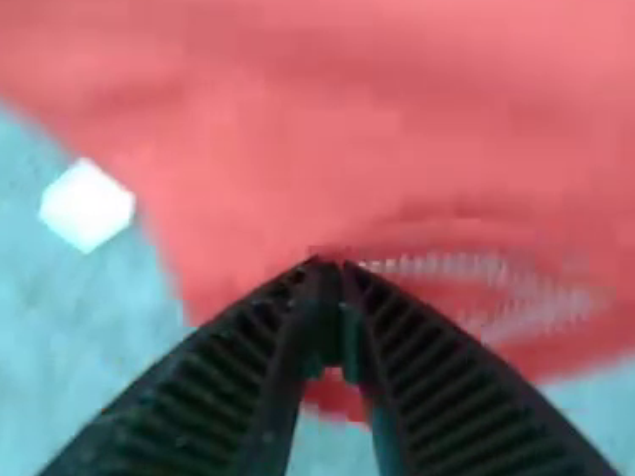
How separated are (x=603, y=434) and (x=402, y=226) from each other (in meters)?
0.09

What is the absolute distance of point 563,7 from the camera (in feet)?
0.49

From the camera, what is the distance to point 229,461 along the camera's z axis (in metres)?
0.09

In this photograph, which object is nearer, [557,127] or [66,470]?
[66,470]

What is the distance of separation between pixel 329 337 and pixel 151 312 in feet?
0.31

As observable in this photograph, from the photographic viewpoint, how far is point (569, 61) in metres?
0.15

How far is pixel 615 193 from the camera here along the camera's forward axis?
168mm

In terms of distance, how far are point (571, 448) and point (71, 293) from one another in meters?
0.15

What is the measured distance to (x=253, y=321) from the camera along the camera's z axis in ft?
0.39

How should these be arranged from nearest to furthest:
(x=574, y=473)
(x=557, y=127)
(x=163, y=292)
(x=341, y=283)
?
(x=574, y=473), (x=341, y=283), (x=557, y=127), (x=163, y=292)

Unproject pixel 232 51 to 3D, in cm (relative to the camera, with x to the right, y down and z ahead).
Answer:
(-1.8, -4.1, 16.7)

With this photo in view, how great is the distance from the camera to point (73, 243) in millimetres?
202

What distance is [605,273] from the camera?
0.18 m

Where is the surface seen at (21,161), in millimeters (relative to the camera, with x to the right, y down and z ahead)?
(-70, -19, 191)

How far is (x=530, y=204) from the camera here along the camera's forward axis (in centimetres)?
17.1

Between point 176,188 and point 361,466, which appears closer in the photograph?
point 176,188

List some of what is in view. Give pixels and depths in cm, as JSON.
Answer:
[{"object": "red shirt", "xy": [415, 73], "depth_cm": 15.8}]

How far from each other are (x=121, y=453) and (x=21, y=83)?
11.3 centimetres
